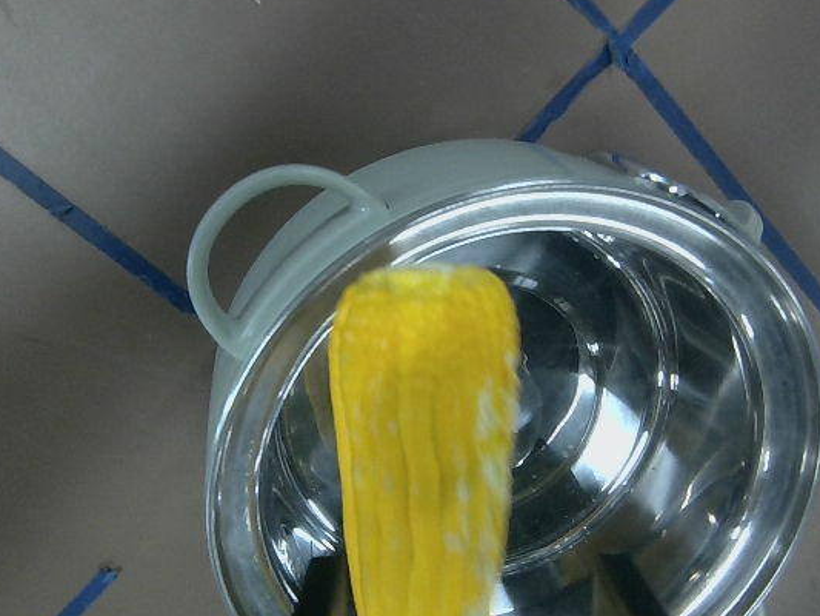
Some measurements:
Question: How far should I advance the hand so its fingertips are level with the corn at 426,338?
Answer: Looks like 55 millimeters.

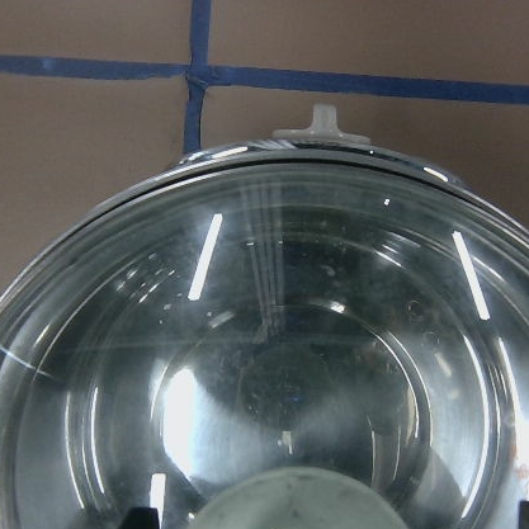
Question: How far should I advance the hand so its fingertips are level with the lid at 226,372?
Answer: Looks like 88 millimeters.

